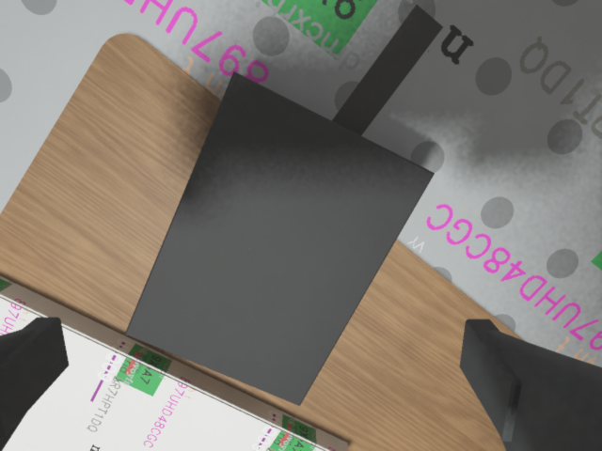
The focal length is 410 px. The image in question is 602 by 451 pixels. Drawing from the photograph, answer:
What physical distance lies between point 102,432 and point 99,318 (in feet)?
0.206

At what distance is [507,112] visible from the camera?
0.187 m

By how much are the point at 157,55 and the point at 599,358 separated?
0.896 ft

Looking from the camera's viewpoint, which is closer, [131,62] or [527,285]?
[131,62]

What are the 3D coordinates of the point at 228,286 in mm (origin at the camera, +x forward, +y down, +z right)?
(180, 27, -32)

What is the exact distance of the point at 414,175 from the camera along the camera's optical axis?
0.545 feet

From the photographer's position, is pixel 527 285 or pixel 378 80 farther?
pixel 527 285

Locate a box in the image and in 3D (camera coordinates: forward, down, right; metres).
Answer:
(274,241), at (0.174, 0.007, -0.011)

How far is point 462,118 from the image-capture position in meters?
0.188

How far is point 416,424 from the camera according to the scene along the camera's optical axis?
23.4 centimetres

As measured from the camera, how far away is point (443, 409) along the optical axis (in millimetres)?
231

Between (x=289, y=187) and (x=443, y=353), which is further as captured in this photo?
(x=443, y=353)

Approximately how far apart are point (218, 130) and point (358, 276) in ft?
0.279

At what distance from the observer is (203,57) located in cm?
18.2

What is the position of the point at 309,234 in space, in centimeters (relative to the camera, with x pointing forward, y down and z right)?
(17.3, 0.4, 0.4)

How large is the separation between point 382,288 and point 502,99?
0.106 meters

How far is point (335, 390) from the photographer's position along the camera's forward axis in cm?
22.8

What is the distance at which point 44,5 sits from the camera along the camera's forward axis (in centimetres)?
17.6
